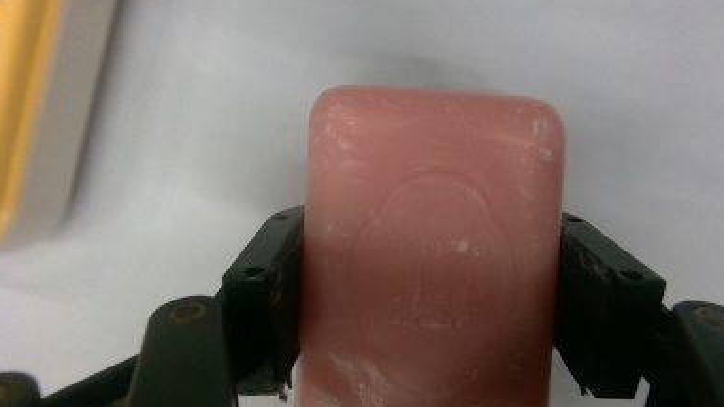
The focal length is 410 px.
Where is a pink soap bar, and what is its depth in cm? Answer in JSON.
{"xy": [432, 225], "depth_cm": 6.8}
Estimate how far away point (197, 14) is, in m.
0.138
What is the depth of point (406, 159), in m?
0.069
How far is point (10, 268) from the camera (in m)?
0.142
